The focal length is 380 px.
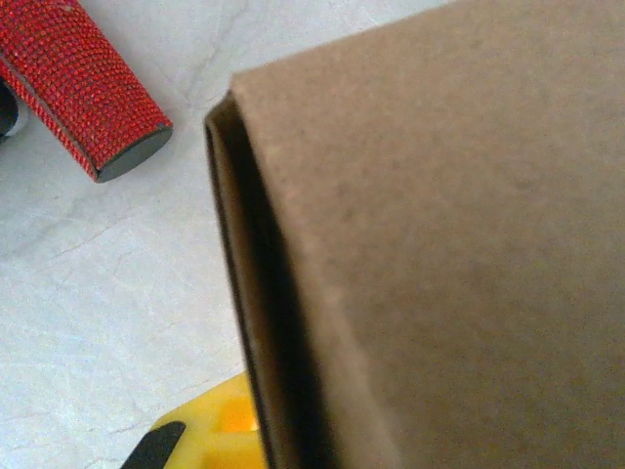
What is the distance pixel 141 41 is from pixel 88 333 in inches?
5.54

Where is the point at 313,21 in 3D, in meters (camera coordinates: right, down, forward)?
(0.003, -0.095, 0.168)

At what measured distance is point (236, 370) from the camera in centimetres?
19.7

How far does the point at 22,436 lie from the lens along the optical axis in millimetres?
199

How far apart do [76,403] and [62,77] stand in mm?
159

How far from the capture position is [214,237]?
0.184m

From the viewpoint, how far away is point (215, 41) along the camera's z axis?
0.550 ft

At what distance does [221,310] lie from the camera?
0.191 m

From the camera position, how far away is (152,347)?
19.3 centimetres

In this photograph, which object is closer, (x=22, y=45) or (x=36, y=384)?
(x=22, y=45)

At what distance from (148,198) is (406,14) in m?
0.144

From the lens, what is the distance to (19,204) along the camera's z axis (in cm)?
17.7

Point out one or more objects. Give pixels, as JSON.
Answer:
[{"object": "cardboard wall", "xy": [439, 245]}]

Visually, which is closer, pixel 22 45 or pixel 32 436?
pixel 22 45

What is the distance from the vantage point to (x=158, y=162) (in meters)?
0.176

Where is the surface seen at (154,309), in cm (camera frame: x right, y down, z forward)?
(-7.5, 3.6, 18.9)

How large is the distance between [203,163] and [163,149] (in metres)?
0.019

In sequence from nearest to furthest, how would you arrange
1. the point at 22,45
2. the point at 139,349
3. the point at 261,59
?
the point at 22,45 → the point at 261,59 → the point at 139,349
